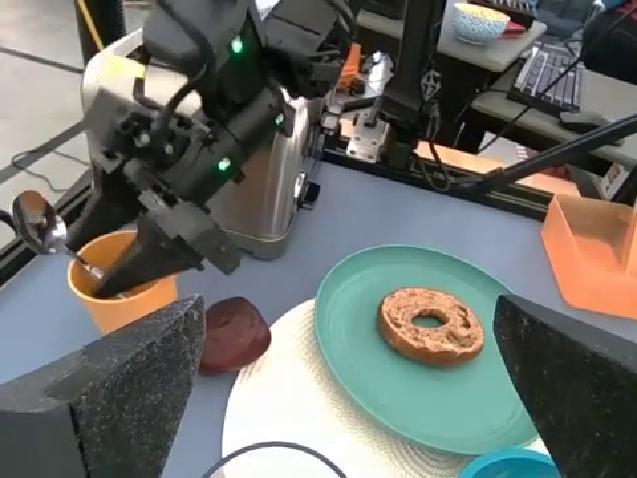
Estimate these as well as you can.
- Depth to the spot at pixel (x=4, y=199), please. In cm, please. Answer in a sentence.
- It's about 172.3 centimetres away.
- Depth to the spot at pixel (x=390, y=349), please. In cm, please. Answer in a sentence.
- It's about 44.3 centimetres away.
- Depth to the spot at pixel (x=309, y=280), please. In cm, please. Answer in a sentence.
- It's about 51.4 centimetres away.
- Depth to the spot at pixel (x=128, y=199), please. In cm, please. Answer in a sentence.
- It's about 36.7 centimetres away.
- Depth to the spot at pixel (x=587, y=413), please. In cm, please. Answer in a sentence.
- It's about 7.6 centimetres away.
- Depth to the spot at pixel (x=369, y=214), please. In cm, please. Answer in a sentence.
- It's about 64.1 centimetres away.
